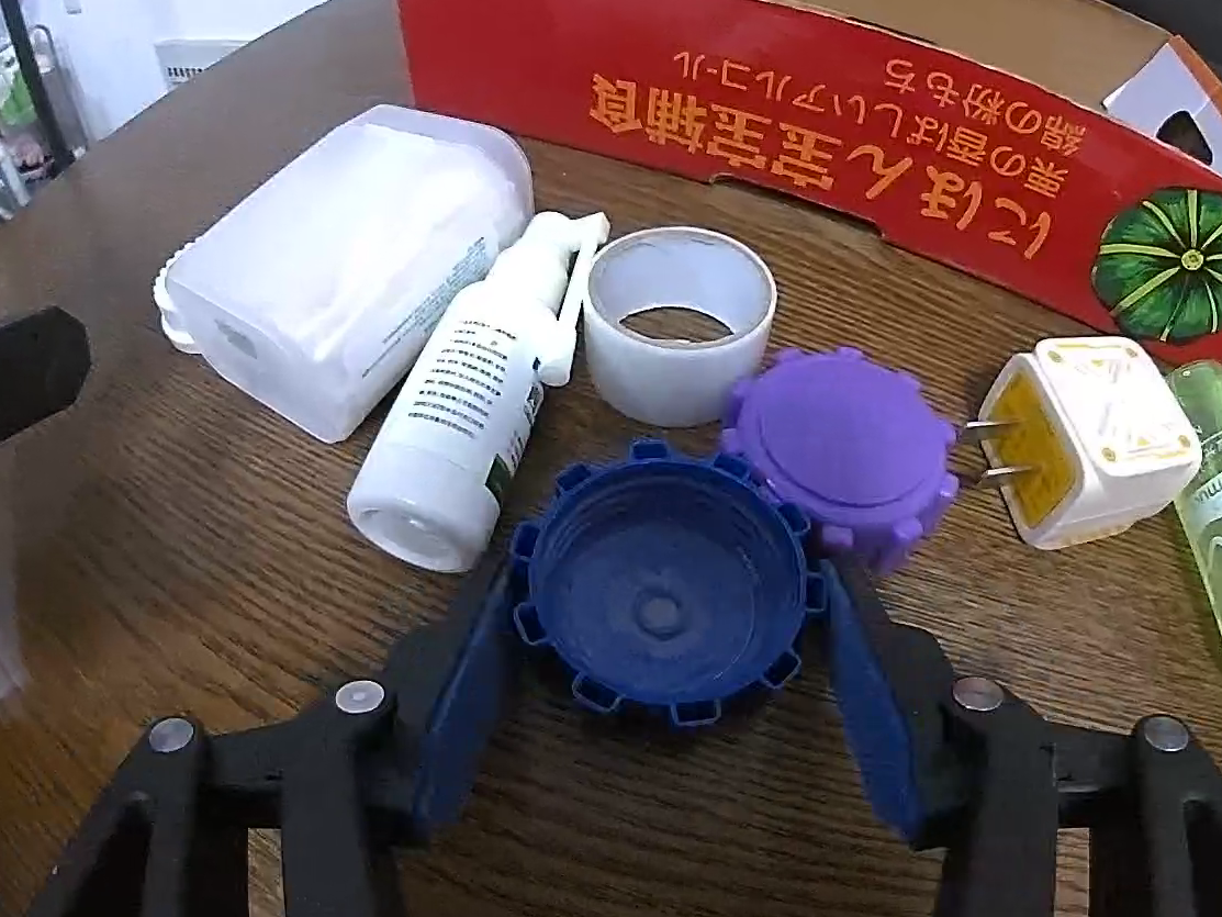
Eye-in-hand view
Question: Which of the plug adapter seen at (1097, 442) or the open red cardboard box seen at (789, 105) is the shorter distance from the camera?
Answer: plug adapter

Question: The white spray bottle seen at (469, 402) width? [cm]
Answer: 2.6

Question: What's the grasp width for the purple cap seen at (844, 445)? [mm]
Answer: 49

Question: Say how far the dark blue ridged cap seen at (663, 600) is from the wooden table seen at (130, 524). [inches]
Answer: 5.2

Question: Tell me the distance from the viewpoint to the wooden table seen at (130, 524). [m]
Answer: 0.125

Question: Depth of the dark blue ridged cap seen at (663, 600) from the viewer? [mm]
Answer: 119

